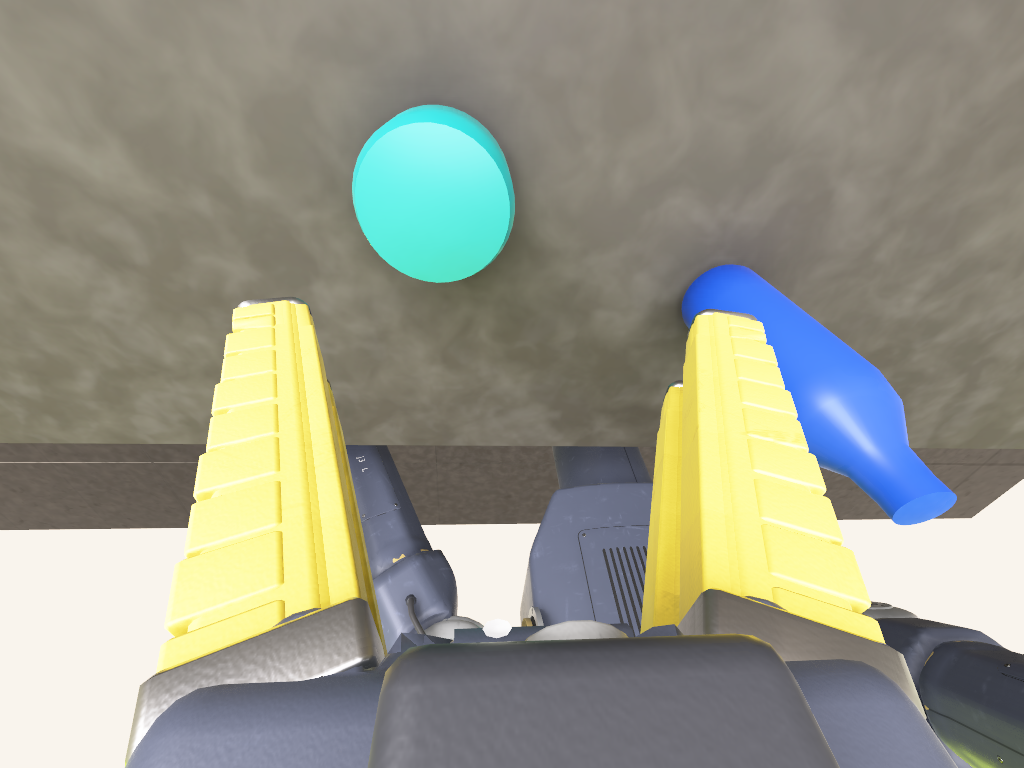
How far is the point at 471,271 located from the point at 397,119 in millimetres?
96

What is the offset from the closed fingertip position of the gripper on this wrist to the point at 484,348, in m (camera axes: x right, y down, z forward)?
(-0.024, -0.025, 0.252)

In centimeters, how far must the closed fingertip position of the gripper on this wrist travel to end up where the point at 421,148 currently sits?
16.1

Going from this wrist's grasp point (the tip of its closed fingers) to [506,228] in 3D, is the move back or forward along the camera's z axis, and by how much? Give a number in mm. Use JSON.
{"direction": "forward", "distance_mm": 123}

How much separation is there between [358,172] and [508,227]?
9.5 cm

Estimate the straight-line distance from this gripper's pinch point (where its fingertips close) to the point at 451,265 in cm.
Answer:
15.6

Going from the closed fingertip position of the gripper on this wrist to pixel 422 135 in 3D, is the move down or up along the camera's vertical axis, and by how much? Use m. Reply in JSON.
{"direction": "up", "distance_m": 0.131}

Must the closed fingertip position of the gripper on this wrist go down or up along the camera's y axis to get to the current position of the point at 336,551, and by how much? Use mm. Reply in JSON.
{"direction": "down", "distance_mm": 36}

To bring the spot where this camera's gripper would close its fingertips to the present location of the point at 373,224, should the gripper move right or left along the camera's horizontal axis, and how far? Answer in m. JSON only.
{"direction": "left", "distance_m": 0.086}

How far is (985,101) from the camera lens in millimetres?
294

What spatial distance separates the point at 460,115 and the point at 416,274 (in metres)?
0.101

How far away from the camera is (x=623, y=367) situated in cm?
42.3

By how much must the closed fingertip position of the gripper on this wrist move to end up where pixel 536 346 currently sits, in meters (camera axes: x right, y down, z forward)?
(0.026, -0.027, 0.254)

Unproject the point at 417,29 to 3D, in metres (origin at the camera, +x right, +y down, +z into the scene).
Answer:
(-0.058, -0.216, 0.251)

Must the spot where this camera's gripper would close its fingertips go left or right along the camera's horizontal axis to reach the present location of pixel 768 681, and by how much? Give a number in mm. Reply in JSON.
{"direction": "right", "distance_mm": 21}

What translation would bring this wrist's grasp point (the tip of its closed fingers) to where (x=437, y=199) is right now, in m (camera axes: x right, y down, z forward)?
(-0.043, -0.103, 0.104)

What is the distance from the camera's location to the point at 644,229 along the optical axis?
0.336 metres

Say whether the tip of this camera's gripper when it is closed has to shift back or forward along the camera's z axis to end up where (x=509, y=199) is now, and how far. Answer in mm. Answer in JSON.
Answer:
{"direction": "forward", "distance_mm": 112}

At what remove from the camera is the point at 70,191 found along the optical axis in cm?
29.3

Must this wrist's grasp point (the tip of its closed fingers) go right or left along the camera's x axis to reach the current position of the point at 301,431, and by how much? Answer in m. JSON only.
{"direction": "left", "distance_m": 0.040}
